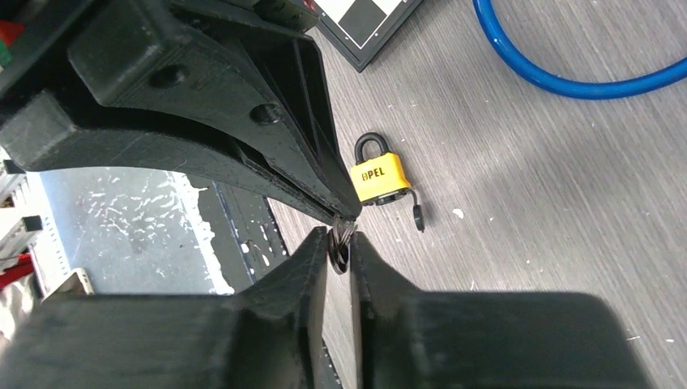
I need the actual distance from the surface at (49,153) to the surface at (668,258), not the on-screen one. Measure in inches. Digits only. Answer: 14
I need the actual distance from the surface at (544,126) to the surface at (408,74), not the on-screen one. Measure in inches. Digits only. Answer: 5
I need the actual distance from the surface at (420,129) to the surface at (478,273), not the on-screen one. Measure in inches. Digits only. Answer: 5
which is deeper the surface at (408,74) or the surface at (548,157) Answer: surface at (408,74)
